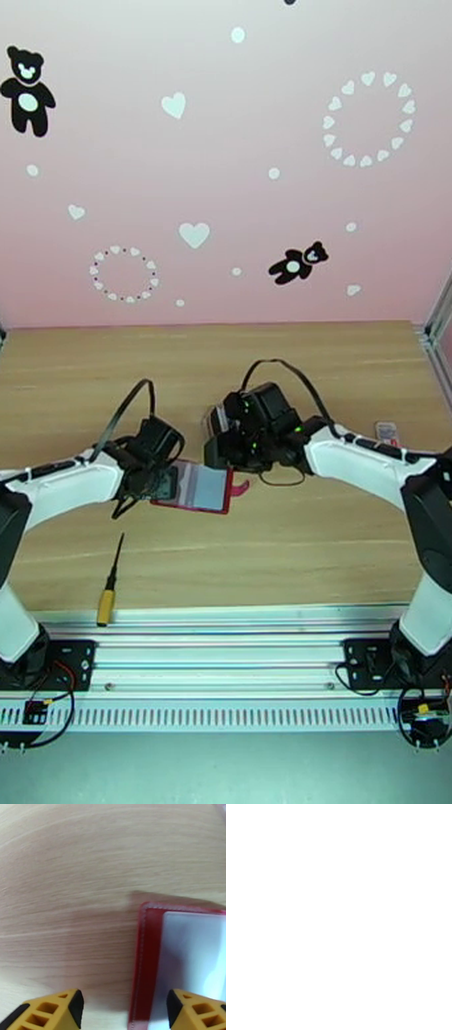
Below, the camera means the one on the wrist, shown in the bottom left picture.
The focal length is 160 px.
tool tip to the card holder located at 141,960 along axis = 0.8 in
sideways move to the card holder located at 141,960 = 0.4 in right
